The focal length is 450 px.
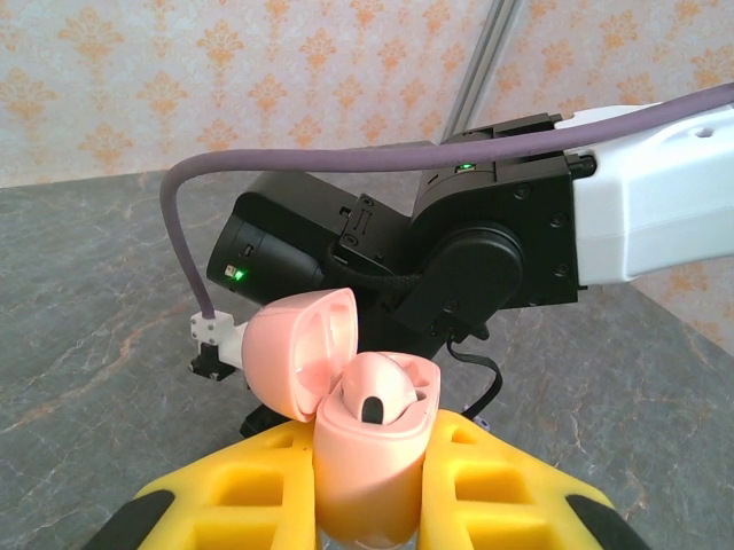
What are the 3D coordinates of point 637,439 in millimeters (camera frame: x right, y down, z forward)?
(276, 164, 447)

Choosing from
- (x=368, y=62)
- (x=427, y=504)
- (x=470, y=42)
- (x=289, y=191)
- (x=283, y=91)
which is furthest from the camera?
(x=470, y=42)

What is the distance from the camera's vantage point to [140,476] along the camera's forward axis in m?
0.31

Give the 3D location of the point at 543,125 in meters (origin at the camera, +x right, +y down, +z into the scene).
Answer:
(0.077, -0.064, 0.189)

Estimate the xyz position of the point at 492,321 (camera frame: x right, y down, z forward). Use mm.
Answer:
(155, 54, 532)

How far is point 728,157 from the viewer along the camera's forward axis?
0.471 feet

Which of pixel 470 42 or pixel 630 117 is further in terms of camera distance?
pixel 470 42

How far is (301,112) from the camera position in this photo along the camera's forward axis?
69.0cm

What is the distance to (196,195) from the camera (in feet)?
1.90

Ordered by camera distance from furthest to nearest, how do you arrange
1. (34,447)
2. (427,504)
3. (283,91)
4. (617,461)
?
(283,91), (617,461), (34,447), (427,504)

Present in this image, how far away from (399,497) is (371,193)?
2.101 ft

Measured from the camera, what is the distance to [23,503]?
0.936ft

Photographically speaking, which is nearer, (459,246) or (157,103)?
(459,246)

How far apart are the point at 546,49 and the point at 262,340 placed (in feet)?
2.74

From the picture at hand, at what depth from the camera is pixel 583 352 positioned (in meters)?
0.53

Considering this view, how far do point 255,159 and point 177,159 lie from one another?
0.53m

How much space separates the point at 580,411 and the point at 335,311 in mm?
442

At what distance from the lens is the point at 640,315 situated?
61.7 centimetres

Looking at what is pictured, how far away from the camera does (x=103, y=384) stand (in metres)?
0.36

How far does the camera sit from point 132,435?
333 millimetres

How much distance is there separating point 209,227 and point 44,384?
0.25 meters

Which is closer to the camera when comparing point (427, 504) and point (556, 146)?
point (427, 504)

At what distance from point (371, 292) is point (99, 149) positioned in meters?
0.49
